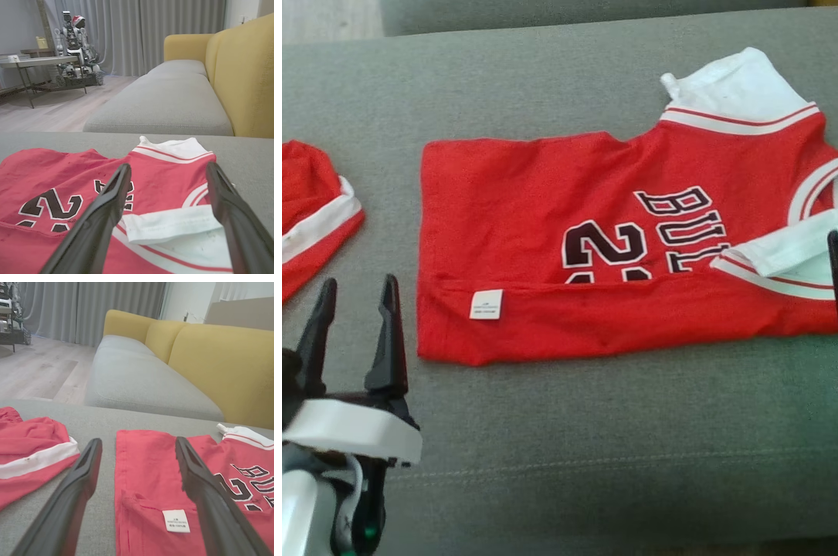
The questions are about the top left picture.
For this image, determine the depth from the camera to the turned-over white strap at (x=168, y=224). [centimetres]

19.4 cm.

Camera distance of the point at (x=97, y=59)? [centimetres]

Around 405.9 cm.

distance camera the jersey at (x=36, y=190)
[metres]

Close to 0.306 m.

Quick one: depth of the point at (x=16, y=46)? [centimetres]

It's roughly 301.1 cm from the lens.

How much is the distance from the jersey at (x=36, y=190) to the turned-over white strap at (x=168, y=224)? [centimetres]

Just about 21.8 cm.

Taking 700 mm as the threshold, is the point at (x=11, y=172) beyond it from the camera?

No.

